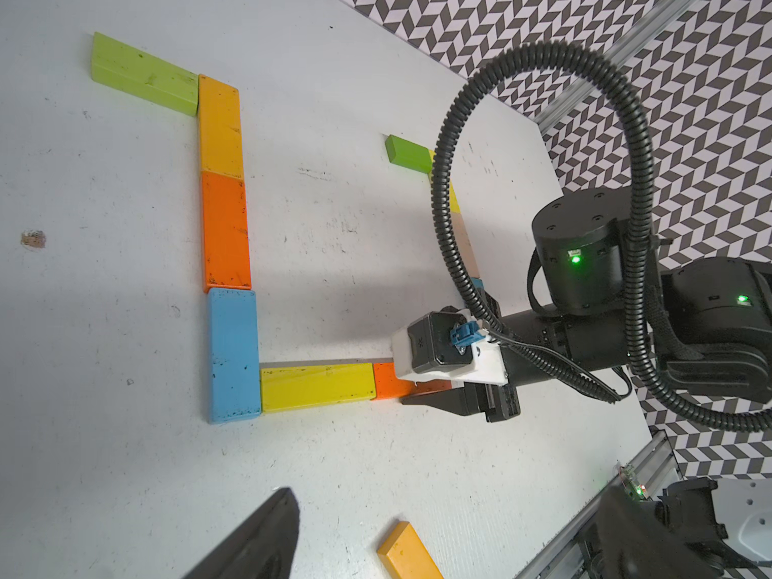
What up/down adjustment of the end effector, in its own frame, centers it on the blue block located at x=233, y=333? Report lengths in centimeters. You'd move 3.9 centimeters down.
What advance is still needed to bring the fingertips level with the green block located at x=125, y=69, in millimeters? 229 millimeters forward.
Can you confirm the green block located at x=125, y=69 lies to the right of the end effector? Nope
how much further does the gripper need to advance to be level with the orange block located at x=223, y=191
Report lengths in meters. Close to 0.210 meters.
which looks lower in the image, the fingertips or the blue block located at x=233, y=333 In the image, the fingertips appear lower than the blue block located at x=233, y=333.
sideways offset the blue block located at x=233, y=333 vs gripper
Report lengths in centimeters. Should be 13.8 centimeters left.
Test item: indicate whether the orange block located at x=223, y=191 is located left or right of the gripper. Easy: left.
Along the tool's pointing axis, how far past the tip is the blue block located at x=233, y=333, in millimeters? 140 millimeters or so.
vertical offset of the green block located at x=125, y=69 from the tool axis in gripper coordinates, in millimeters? Go 116 millimeters up.
